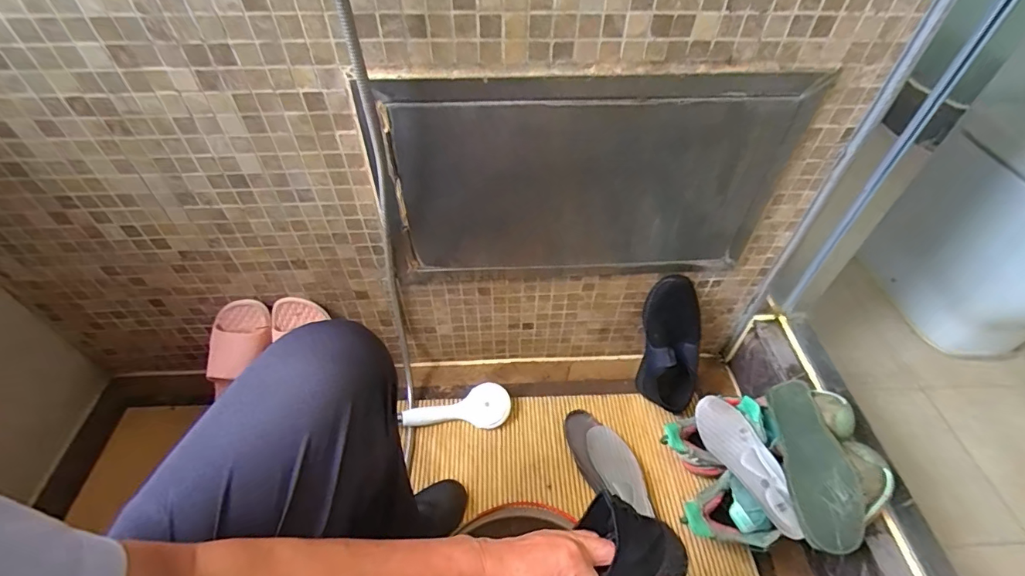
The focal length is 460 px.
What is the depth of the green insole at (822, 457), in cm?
68.8
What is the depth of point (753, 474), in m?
0.704
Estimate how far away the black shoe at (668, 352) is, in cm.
85.5
